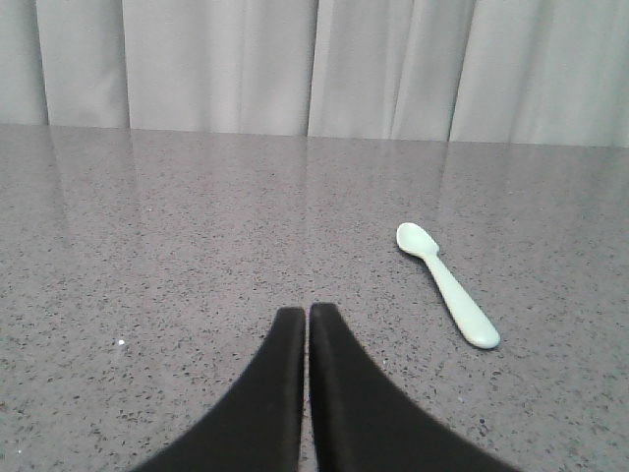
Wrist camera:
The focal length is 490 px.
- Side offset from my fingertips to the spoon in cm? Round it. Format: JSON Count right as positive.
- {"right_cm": 10}
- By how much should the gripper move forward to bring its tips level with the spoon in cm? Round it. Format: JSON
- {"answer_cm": 27}
